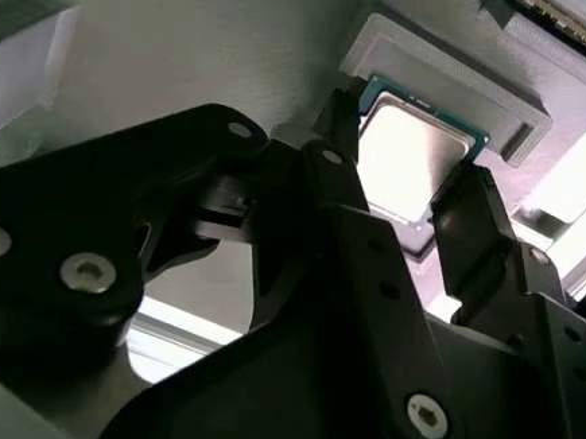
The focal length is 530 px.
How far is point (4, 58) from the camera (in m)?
0.122
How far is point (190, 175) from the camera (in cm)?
9.5
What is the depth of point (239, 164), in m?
0.106
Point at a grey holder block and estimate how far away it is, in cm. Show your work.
Pixel: (392, 49)
Edges: (356, 35), (540, 137)
Size in pixels = sqrt((540 - 356)**2 + (137 - 35)**2) = 210 px
True size ~ 5.7 cm
Depth = focal length * true size / size in pixels = 530 * 5.7 / 210 = 14.4 cm
